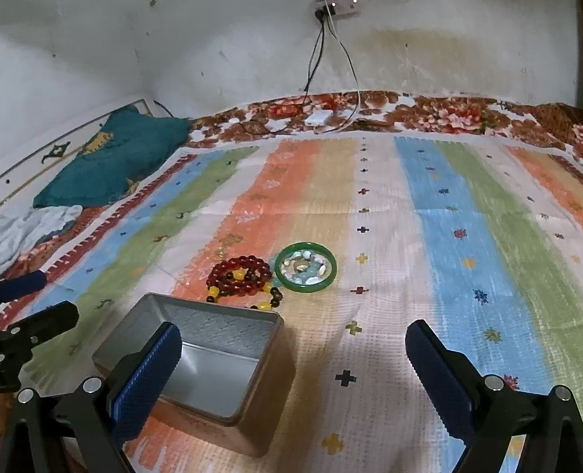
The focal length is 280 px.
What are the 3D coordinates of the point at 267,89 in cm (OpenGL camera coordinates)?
(-10.5, 63.3, -108.9)

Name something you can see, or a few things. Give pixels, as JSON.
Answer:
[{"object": "red bracelet", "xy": [240, 276]}, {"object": "green bangle", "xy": [307, 267]}]

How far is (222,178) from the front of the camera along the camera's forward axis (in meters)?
0.651

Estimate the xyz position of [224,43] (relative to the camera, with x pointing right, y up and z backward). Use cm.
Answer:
(-29.3, 84.4, -99.5)

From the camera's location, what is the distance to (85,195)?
2.227 feet

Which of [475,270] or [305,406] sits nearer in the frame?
[305,406]

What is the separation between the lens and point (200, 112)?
1.220 metres

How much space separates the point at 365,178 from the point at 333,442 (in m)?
0.470

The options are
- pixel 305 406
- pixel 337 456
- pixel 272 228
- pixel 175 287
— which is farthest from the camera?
pixel 272 228

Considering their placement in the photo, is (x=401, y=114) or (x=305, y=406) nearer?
(x=305, y=406)

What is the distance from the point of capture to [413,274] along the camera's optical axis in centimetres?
30.0

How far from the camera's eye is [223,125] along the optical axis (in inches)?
41.31

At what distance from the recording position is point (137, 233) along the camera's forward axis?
0.502 m

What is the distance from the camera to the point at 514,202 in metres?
0.384

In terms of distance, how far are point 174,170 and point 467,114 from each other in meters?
0.986

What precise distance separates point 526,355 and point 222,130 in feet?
3.632

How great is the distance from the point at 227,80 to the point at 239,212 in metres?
0.914

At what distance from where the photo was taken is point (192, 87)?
114.7 centimetres
